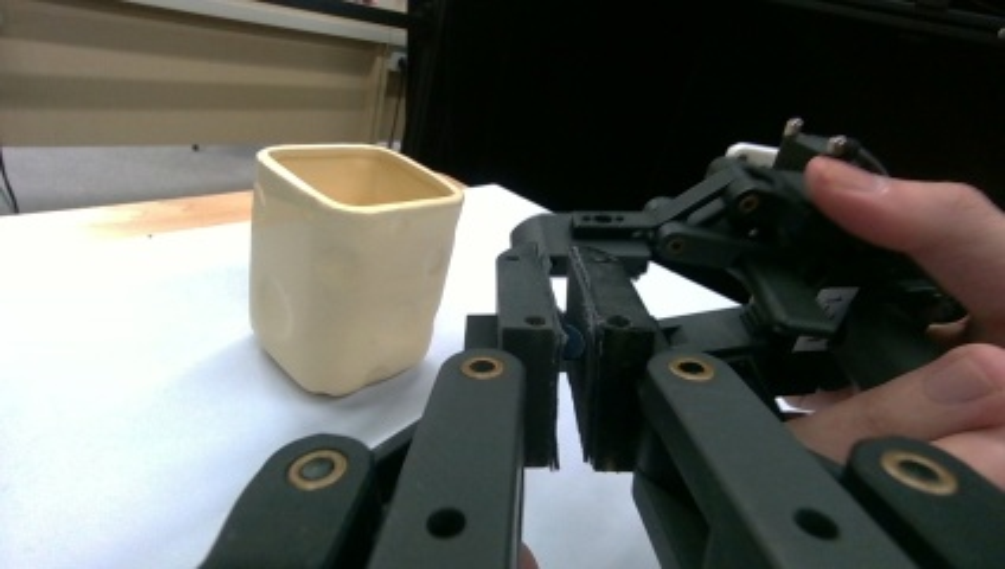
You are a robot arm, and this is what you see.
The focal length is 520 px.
* **width (the cup):** 100 millimeters.
* **the cup camera range:** 228 millimeters.
